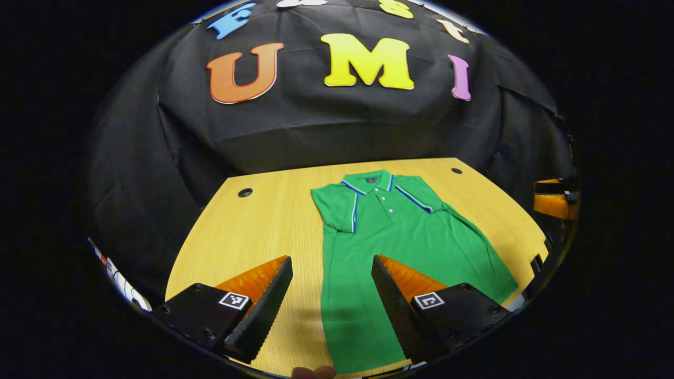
1. Any green polo shirt in view? Yes or no?
Yes
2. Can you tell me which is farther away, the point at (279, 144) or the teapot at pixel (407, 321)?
I'd need a view that shows the teapot, and this one doesn't.
3. Can the camera see the wooden table right now? Yes or no?
Yes
4. Tell me how far into the scene the point at (286, 247) sits, measured from the camera.
In this image, the depth of the point at (286, 247) is roughly 30.1 cm.
